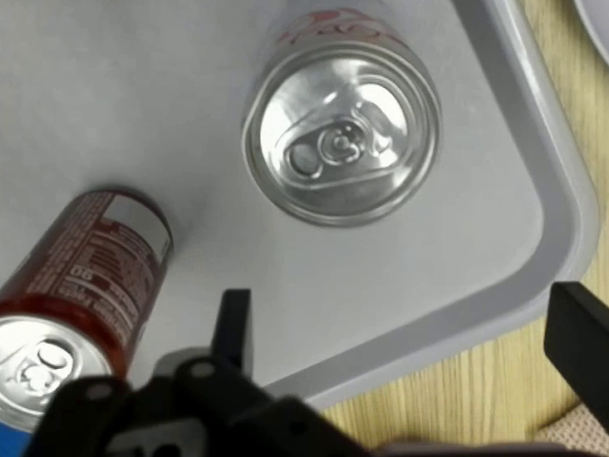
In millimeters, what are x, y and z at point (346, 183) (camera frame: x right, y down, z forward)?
(12, -13, 173)

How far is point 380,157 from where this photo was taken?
0.17 metres

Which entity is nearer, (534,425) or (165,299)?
(165,299)

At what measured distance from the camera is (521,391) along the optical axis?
350mm

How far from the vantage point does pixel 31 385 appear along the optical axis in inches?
8.17

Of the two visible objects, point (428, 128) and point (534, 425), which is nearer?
point (428, 128)

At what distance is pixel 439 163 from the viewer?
281 millimetres

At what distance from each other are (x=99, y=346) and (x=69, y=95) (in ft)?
0.40

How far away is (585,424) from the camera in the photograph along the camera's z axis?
13.24 inches

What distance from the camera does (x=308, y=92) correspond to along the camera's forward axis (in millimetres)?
160

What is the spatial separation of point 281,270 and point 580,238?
14.2 centimetres

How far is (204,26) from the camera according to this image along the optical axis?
0.25m

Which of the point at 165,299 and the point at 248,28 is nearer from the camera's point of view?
the point at 248,28

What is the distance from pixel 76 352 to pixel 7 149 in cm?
12.5

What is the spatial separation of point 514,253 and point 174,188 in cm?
17.0

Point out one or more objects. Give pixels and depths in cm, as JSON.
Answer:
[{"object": "grey tray", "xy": [125, 95], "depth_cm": 26.6}, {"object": "silver can", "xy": [341, 132], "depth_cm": 16.5}, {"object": "dark red can", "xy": [91, 269], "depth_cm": 22.3}]

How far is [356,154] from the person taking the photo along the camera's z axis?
0.551 feet

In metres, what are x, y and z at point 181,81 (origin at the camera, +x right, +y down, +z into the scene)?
(-0.053, -0.064, 0.263)
